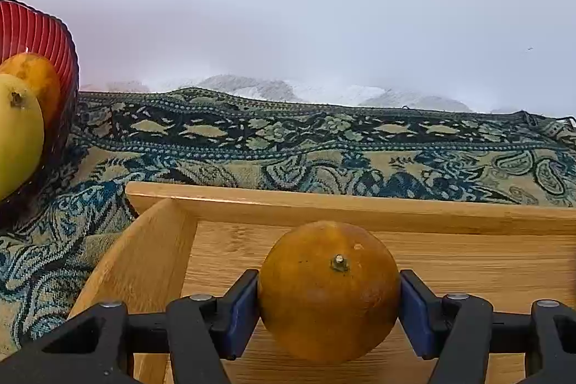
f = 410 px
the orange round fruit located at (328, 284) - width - 0.046 metres
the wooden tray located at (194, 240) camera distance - 0.211 metres
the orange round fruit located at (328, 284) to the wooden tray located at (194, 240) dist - 0.115 metres
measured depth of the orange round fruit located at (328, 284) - 0.121 metres
